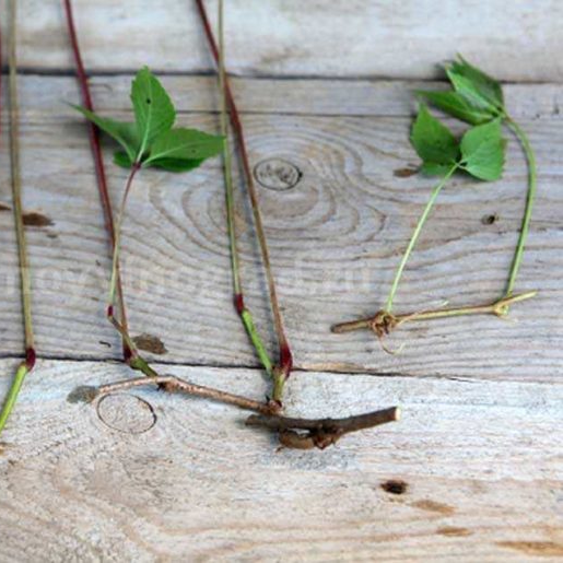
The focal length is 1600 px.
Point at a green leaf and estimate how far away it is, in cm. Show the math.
Pixel: (150, 108)
Endpoints: (143, 155), (147, 67)
Size in the image = sqrt((147 - 143)**2 + (155 - 67)**2) = 88 px
True size ~ 4.0 cm
Distance from the camera = focal length * true size / size in the image = 1600 * 4.0 / 88 = 72.7 cm
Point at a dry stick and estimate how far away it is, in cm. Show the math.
Pixel: (394, 321)
Endpoints: (332, 330), (536, 293)
Size in the image = sqrt((536 - 332)**2 + (330 - 293)**2) = 207 px
True size ~ 9.1 cm
Distance from the camera = focal length * true size / size in the image = 1600 * 9.1 / 207 = 70.3 cm
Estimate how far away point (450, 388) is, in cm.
69.2
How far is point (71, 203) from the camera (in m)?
0.746
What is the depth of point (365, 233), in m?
0.733
